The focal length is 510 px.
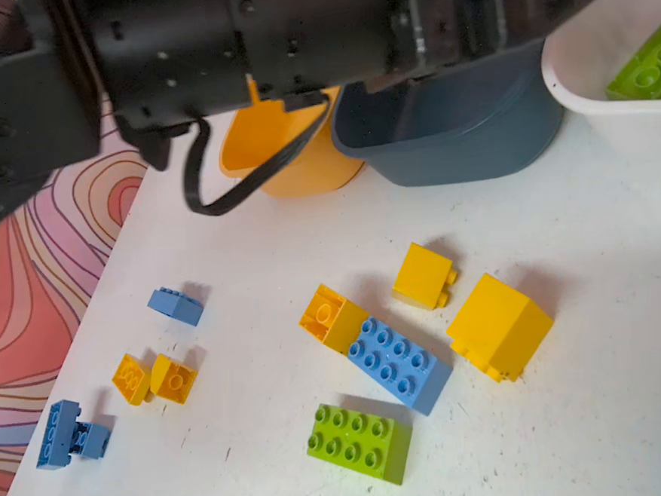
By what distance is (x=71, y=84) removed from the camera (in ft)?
0.515

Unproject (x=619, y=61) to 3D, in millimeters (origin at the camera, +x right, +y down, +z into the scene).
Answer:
(173, -105, 306)

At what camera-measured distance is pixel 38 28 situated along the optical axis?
0.152 m

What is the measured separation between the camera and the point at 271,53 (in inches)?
7.05

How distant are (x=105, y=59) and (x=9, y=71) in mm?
31

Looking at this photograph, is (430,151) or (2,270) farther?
(2,270)

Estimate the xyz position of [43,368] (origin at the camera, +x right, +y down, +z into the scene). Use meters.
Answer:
(-0.444, 0.174, 0.776)

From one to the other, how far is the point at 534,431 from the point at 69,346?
689mm

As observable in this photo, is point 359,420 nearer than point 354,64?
No

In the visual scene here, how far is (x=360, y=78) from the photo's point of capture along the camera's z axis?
0.644ft

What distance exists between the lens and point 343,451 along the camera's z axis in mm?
309

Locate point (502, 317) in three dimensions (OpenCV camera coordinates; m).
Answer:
(0.088, 0.034, 0.264)

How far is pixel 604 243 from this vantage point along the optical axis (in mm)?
278

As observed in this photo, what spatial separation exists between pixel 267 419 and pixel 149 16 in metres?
0.302

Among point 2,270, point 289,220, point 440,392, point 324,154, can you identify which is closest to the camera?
point 440,392

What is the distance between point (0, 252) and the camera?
751 mm

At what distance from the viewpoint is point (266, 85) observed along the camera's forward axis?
18.9cm

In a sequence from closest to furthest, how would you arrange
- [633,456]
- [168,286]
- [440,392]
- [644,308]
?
1. [633,456]
2. [644,308]
3. [440,392]
4. [168,286]

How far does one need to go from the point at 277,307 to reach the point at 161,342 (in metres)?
0.190

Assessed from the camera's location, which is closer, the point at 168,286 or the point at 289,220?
the point at 289,220

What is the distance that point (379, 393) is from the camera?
13.28 inches

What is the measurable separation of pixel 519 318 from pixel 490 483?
0.082m

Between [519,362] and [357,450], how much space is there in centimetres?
10.6
